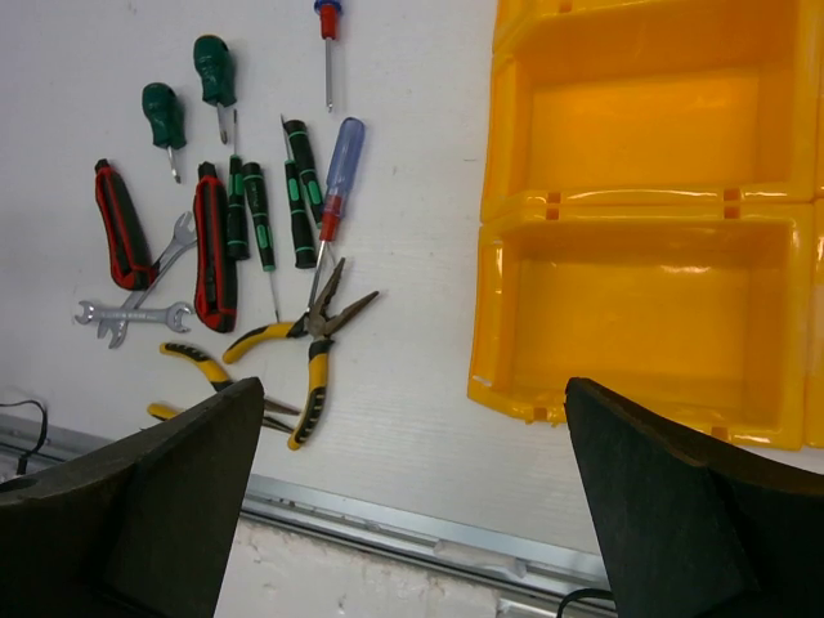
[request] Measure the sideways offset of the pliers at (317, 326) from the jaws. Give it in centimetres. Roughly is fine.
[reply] Maybe 8 centimetres to the left.
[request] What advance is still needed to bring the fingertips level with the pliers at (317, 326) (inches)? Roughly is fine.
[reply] Around 7 inches forward.
